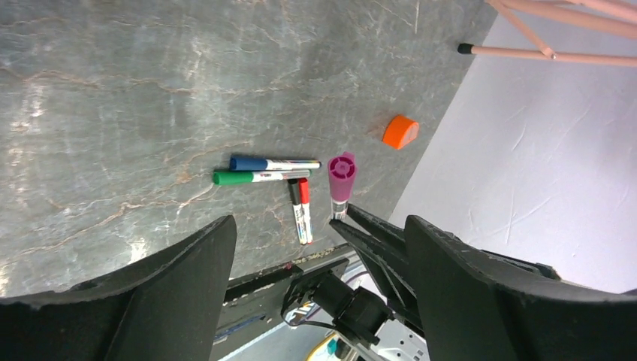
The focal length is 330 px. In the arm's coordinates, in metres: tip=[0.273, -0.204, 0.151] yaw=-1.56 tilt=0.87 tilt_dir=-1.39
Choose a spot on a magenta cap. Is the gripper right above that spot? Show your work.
Magenta cap: pixel (341, 165)
Spot straight below the gripper: (156, 115)
Error right in the image ~ 0.023 m
Error up in the image ~ 0.016 m, after correcting for the viewing angle (in raw pixels, the point is below the landing spot)
Image right, in the arm's axes = (cos(yaw), sin(yaw)) = (cos(-1.56), sin(-1.56)) = (0.011, -1.000)
Image up, in the arm's axes = (-sin(yaw), cos(yaw)) = (1.000, 0.011)
Move = error right * image right + error up * image up = 0.023 * (0.011, -1.000) + 0.016 * (1.000, 0.011) = (0.016, -0.023) m
New position = tip + move = (0.273, -0.204) + (0.016, -0.023) = (0.289, -0.227) m
Length of the move = sqrt(0.016**2 + (-0.023)**2) = 0.028 m
Lined up (within 0.02 m)? 0.028 >= 0.02, so no
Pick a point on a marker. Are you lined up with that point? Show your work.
Marker: pixel (242, 163)
Spot straight below the gripper: (156, 115)
Error right in the image ~ 0.051 m
Error up in the image ~ -0.070 m
Image right, in the arm's axes = (cos(yaw), sin(yaw)) = (cos(-1.56), sin(-1.56)) = (0.011, -1.000)
Image up, in the arm's axes = (-sin(yaw), cos(yaw)) = (1.000, 0.011)
Move = error right * image right + error up * image up = 0.051 * (0.011, -1.000) + (-0.070) * (1.000, 0.011) = (-0.069, -0.052) m
New position = tip + move = (0.273, -0.204) + (-0.069, -0.052) = (0.204, -0.256) m
Length of the move = sqrt((-0.069)**2 + (-0.052)**2) = 0.086 m
Lined up (within 0.02 m)? 0.086 >= 0.02, so no
